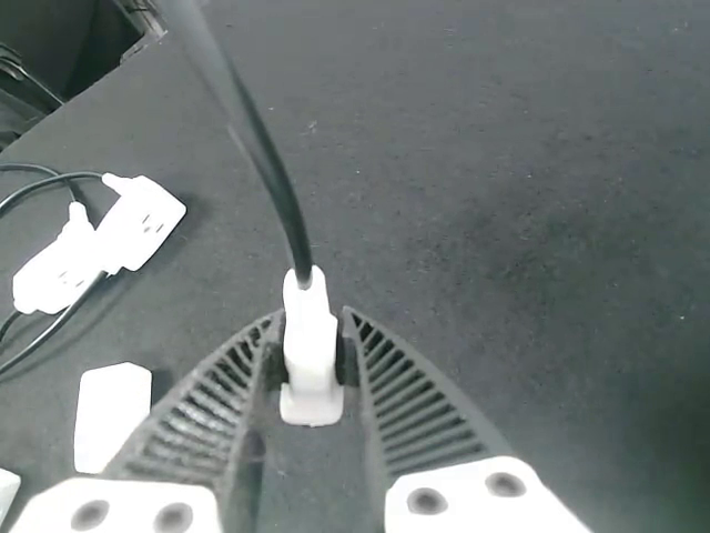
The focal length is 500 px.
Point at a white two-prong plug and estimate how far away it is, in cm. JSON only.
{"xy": [307, 362], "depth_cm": 12.3}
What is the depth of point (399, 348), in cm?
11.2
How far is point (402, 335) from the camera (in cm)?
22.9
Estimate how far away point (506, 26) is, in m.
0.28
